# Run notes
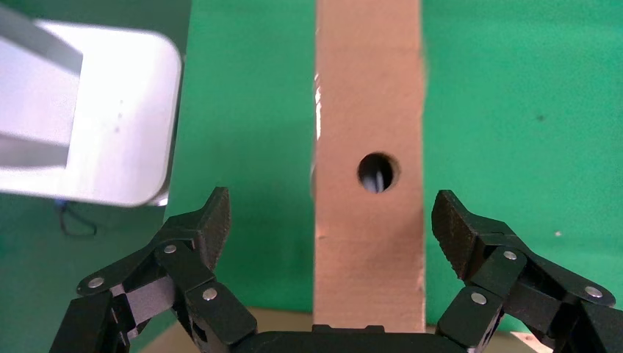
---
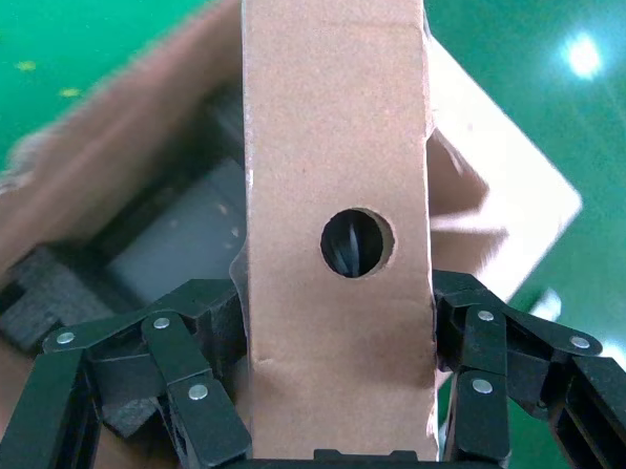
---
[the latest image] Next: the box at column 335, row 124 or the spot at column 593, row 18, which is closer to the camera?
Looking at the box at column 335, row 124 and the spot at column 593, row 18, what sits nearer the lens is the box at column 335, row 124.

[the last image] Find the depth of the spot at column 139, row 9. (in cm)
Along the camera's viewing axis, the spot at column 139, row 9 is 50.0 cm out.

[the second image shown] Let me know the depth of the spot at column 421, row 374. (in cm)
Along the camera's viewing axis, the spot at column 421, row 374 is 12.3 cm out.

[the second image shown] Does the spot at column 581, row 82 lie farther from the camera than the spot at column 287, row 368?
Yes

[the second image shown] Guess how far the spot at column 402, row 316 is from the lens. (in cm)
Measured from the camera, the spot at column 402, row 316 is 12.3 cm away.

